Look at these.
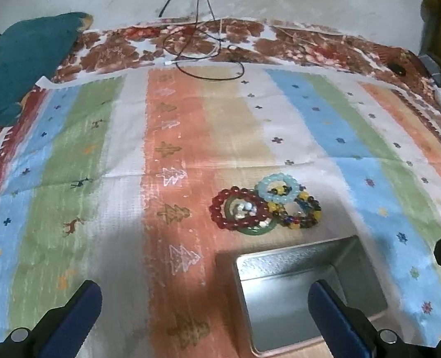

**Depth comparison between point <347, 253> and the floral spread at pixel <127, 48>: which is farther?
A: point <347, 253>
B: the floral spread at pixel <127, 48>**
B

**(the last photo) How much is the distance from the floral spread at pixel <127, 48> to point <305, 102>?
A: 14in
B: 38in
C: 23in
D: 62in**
C

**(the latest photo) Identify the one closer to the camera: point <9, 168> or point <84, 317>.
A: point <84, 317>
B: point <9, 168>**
A

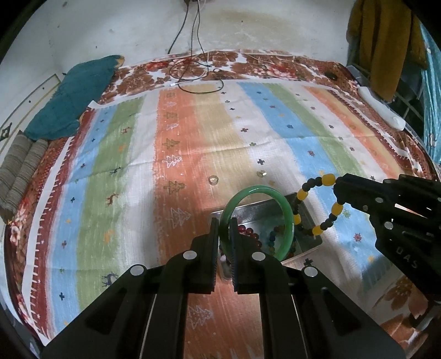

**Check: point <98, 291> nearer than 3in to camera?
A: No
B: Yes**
A

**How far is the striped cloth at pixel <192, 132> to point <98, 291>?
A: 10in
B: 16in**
B

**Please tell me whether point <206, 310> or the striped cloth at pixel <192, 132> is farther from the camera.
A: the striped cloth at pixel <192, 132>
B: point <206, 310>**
A

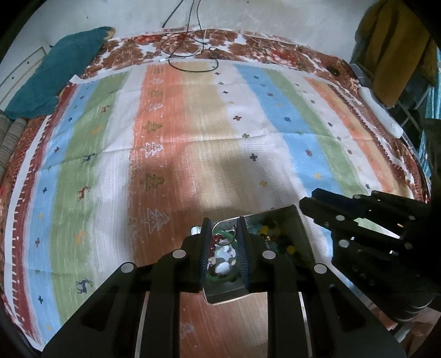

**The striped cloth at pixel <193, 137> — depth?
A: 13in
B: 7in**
A

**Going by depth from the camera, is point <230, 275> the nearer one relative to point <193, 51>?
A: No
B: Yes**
B

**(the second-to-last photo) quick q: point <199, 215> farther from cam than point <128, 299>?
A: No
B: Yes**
B

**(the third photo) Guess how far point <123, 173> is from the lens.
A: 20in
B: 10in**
B

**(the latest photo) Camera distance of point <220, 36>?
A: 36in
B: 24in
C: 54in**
B

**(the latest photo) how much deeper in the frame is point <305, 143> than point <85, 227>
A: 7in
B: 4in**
A

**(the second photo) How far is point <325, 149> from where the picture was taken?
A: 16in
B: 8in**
A

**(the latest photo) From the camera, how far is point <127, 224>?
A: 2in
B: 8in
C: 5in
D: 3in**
B

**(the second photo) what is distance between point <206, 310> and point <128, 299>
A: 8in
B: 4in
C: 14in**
A

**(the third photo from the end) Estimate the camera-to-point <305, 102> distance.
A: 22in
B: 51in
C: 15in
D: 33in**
A

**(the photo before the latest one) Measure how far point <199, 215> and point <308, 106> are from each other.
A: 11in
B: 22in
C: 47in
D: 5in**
B

